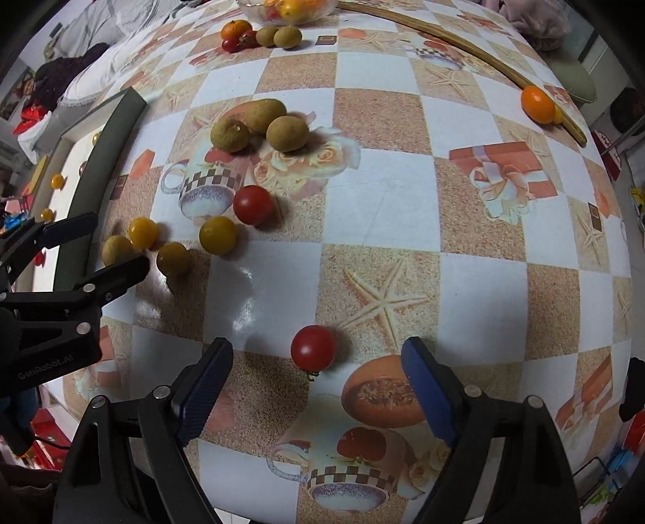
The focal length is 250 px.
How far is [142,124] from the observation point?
0.177m

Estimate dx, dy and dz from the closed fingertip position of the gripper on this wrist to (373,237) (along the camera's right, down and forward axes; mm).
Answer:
(29, -57, 1)

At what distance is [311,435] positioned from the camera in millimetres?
115

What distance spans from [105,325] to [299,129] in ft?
0.678

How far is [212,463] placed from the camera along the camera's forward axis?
117 mm

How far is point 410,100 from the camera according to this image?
0.142 meters

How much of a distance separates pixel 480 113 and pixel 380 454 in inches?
9.88

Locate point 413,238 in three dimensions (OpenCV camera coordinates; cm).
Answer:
(5.3, -2.0, 12.8)

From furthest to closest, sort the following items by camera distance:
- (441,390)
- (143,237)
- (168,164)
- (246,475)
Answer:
1. (168,164)
2. (143,237)
3. (246,475)
4. (441,390)

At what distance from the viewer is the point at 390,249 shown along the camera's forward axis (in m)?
0.129

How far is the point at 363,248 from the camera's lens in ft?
0.428

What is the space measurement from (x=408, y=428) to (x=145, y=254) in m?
0.205

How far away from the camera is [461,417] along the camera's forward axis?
0.197 ft

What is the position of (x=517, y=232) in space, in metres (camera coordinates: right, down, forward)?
(0.129, -0.027, 0.120)

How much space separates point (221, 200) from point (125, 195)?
0.358 ft

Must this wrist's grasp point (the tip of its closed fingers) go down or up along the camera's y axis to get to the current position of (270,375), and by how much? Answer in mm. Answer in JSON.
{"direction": "down", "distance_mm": 18}

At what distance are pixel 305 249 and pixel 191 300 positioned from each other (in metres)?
0.077

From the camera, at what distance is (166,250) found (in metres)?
0.127

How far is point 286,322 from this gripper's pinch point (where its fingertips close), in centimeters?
2.1

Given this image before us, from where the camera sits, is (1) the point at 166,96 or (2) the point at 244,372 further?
(1) the point at 166,96

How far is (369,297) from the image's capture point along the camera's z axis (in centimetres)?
12.6

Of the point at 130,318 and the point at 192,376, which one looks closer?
the point at 192,376

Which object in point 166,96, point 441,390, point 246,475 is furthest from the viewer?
point 166,96

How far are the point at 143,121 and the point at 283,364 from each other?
0.896 ft

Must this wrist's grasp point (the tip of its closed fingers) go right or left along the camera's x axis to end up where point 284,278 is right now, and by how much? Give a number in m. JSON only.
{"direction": "left", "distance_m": 0.018}

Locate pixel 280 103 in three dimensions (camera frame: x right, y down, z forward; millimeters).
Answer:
(-23, -112, 132)

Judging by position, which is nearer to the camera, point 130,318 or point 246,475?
point 246,475
